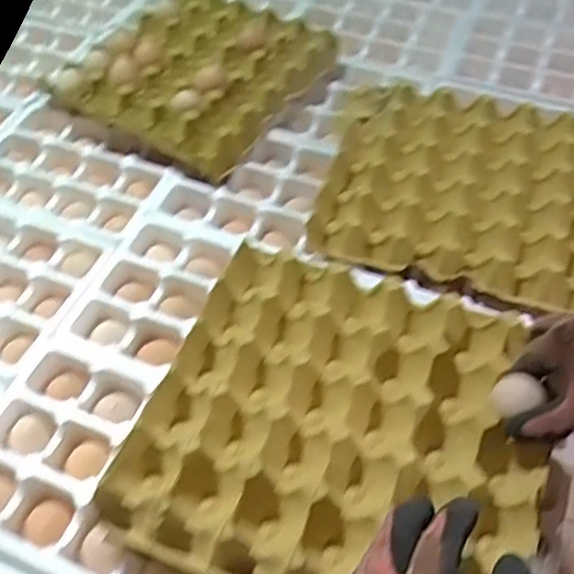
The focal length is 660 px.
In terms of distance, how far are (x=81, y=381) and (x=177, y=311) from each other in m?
0.127

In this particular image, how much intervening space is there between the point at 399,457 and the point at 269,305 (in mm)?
166

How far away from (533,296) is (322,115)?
397 mm

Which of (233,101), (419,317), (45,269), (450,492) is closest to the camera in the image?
(450,492)

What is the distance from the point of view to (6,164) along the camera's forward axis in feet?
2.726

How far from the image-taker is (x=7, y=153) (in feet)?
2.815

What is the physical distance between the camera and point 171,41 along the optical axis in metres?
0.918

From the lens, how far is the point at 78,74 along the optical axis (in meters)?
0.870

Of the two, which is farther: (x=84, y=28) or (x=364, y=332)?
(x=84, y=28)

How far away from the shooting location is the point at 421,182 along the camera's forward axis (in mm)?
749

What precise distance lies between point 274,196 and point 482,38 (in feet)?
1.765

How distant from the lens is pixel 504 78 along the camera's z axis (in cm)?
97.0

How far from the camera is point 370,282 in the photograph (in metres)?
0.698

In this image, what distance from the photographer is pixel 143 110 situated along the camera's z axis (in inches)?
31.96

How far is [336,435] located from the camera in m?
0.479

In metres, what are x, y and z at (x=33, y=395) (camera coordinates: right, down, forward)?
(-0.235, 0.100, 0.604)

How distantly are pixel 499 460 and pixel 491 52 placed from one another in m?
0.839

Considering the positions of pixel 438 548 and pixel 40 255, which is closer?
pixel 438 548

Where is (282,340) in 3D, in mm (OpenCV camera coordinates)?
(-4, 47, 580)

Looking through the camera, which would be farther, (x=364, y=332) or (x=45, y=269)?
(x=45, y=269)

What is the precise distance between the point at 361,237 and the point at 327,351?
17.3 centimetres

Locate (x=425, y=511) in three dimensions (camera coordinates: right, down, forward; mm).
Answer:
(77, 126, 371)

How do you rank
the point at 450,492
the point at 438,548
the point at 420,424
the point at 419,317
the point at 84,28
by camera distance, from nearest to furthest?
the point at 438,548 → the point at 450,492 → the point at 420,424 → the point at 419,317 → the point at 84,28
